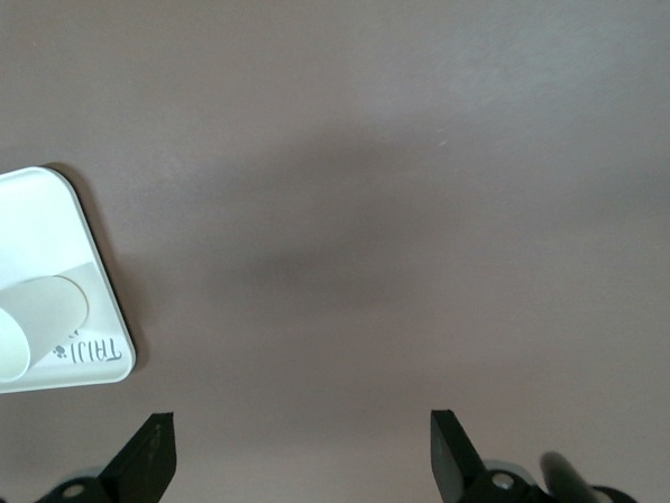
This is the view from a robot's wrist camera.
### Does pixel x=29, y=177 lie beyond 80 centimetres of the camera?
no

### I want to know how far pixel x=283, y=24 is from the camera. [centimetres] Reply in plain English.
Pixel x=283, y=24 is at a depth of 32 centimetres.

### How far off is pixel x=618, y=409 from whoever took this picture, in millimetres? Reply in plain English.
From the lens, pixel x=618, y=409 is about 359 millimetres away.

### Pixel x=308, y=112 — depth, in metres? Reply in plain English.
From where the picture was taken, pixel x=308, y=112 is about 0.34 metres away.

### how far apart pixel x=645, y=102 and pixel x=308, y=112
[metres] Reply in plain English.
Pixel x=645, y=102 and pixel x=308, y=112 are 0.23 metres apart.

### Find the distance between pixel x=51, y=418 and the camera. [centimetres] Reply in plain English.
Pixel x=51, y=418 has a depth from the camera of 49 centimetres.

